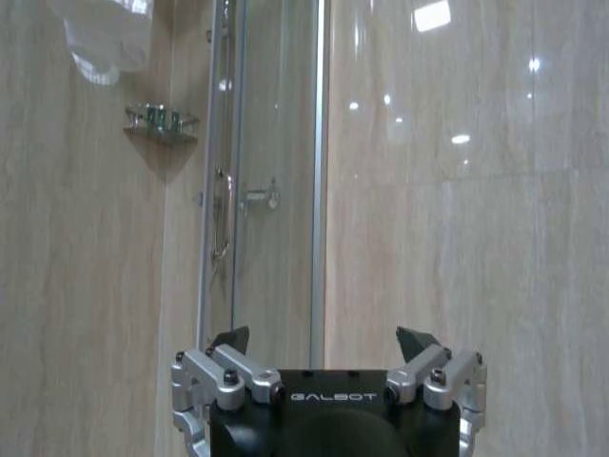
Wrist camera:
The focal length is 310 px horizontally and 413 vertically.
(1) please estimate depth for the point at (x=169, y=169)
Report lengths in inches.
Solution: 59.0in
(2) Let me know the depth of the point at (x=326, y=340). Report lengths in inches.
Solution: 40.5in
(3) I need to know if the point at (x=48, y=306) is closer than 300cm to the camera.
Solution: Yes
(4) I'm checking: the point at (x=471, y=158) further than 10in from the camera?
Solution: Yes
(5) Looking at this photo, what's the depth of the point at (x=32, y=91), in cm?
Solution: 108.8cm
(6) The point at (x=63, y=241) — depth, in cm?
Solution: 116.1cm
